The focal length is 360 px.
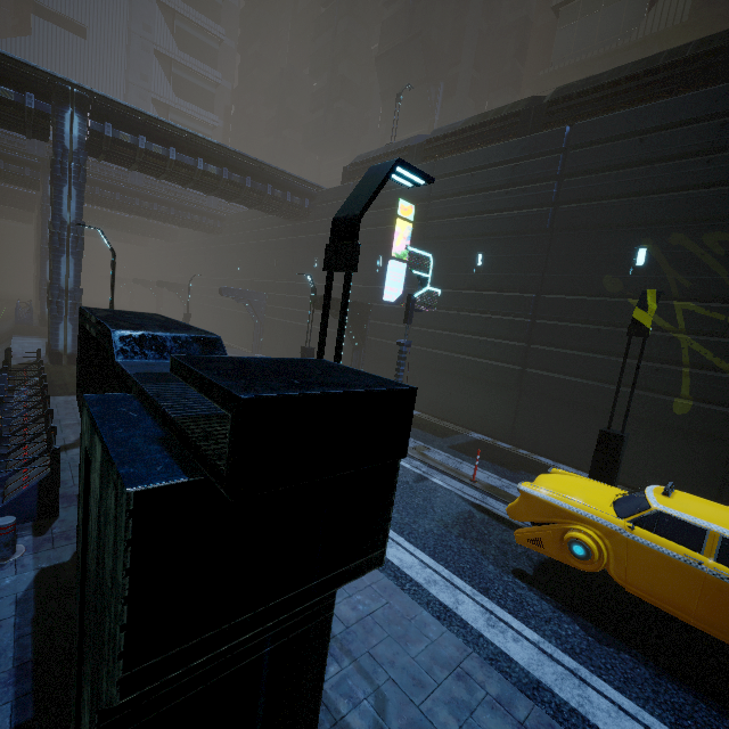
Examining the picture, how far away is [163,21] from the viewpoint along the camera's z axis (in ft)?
160

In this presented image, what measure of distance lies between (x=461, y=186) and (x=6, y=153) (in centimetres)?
3033

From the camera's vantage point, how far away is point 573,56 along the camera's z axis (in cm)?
2734

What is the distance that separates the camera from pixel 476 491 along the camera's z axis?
32.6 ft

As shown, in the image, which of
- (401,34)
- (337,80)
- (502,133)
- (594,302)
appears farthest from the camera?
(337,80)

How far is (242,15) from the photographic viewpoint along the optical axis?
196 feet

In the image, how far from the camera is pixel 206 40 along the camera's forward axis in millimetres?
53031

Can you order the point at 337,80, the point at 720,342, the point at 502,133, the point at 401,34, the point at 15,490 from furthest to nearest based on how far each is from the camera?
the point at 337,80, the point at 401,34, the point at 502,133, the point at 720,342, the point at 15,490

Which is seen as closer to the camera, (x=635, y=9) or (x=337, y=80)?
(x=635, y=9)

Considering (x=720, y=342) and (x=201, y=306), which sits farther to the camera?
(x=201, y=306)

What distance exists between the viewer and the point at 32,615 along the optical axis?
4.56m

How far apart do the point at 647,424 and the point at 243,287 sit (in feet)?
97.7

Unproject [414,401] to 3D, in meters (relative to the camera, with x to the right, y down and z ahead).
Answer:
(0.30, 0.22, 2.20)

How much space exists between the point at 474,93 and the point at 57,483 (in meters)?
42.7

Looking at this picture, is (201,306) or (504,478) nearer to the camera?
(504,478)

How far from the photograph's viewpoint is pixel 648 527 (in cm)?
649

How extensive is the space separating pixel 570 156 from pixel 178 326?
1442cm

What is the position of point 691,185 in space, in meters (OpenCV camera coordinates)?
(9.48, -5.19, 10.55)

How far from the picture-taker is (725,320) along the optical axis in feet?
32.9

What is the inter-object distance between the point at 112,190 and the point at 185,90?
115ft

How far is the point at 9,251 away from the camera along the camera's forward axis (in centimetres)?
6706

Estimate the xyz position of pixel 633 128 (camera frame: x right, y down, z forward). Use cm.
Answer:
(855, -750, 1156)

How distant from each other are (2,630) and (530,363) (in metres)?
14.6
